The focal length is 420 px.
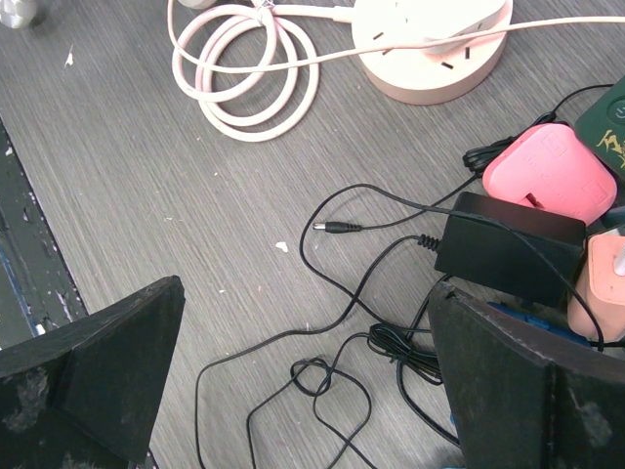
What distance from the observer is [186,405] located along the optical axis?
1.125ft

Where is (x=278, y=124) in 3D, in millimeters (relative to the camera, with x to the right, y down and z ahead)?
(-26, -86, 330)

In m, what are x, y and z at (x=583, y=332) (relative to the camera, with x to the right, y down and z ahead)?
(0.149, 0.054, 0.230)

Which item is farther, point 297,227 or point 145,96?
point 145,96

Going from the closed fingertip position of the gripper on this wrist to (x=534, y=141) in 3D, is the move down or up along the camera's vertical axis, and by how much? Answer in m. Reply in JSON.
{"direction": "up", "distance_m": 0.074}

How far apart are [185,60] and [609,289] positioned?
34.5 cm

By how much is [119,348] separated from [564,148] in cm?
25.0

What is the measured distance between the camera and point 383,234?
302 mm

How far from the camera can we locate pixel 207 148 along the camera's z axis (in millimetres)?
348

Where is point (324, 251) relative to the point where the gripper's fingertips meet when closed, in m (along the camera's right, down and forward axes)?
(0.012, -0.007, 0.165)

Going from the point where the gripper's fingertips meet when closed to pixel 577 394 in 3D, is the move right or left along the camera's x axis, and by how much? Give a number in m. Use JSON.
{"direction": "right", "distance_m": 0.046}

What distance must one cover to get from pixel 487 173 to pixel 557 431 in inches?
8.20

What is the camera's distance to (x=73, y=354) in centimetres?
8.2

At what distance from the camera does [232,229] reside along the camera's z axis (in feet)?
1.11

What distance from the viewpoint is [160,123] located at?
36.2 cm

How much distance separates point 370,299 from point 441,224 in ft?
0.24

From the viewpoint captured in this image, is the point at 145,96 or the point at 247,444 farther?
the point at 145,96

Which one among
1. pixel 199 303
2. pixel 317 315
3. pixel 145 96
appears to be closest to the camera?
pixel 317 315

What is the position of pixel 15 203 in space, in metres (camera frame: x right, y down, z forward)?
(-0.290, -0.030, 0.408)

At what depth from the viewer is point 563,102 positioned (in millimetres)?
270

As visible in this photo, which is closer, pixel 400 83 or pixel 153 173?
pixel 400 83

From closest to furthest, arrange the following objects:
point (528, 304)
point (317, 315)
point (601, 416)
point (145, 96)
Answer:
point (601, 416) → point (528, 304) → point (317, 315) → point (145, 96)

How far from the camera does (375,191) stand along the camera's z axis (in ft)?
1.00

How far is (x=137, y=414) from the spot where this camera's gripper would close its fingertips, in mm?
64

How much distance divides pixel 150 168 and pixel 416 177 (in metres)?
0.22

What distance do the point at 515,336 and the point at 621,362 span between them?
2.0 cm

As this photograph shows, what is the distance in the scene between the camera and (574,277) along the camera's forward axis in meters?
0.23
